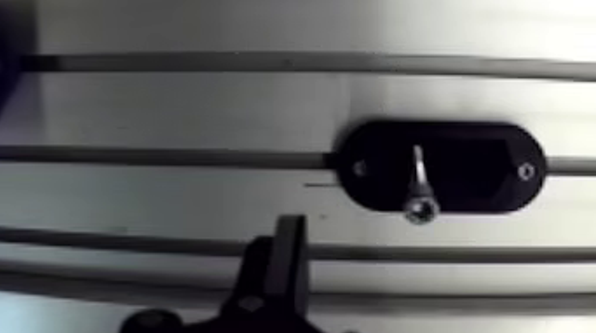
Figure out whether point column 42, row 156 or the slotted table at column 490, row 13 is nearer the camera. slotted table at column 490, row 13
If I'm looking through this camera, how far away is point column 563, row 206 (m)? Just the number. 0.333
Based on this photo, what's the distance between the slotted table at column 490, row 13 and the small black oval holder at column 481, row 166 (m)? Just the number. 0.075
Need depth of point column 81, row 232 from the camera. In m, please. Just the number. 0.366
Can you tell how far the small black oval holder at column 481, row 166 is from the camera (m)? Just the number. 0.311
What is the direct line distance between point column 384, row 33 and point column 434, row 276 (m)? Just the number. 0.131
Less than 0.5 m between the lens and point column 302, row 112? Yep
